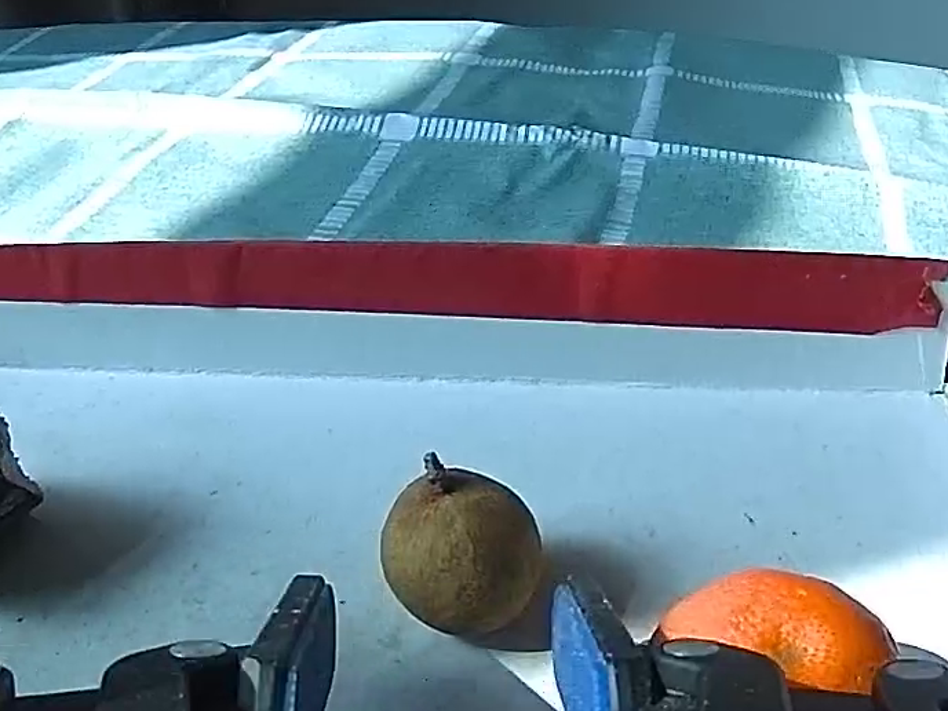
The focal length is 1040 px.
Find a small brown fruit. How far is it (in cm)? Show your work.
Location: (458, 546)
Edges: (392, 506), (531, 598)
Size in the image = sqrt((531 - 392)**2 + (598 - 506)**2) = 167 px
Physical size ~ 2.9 cm
Distance = focal length * physical size / size in the image = 1040 * 2.9 / 167 = 18.1 cm
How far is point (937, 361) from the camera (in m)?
0.23
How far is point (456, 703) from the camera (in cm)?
17.2
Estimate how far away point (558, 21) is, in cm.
107.3
